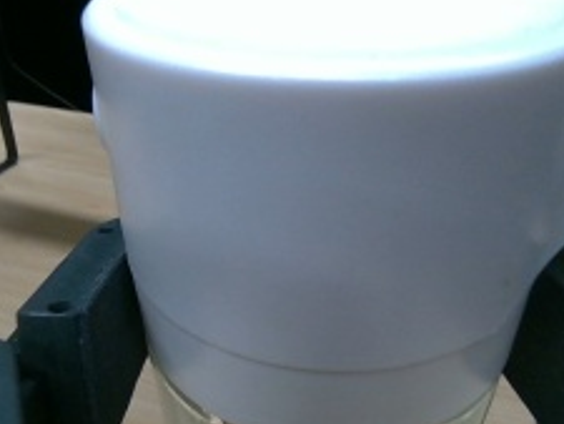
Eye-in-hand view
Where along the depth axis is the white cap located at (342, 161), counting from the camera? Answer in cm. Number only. 5.0
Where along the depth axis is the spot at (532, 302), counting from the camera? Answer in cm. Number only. 8.3
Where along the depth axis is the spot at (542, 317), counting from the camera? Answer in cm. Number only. 8.1
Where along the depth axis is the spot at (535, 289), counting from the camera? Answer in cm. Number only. 8.2
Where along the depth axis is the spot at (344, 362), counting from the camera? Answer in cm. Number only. 6.3
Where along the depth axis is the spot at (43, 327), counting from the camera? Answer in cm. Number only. 6.7
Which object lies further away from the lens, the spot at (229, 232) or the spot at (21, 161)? spot at (21, 161)
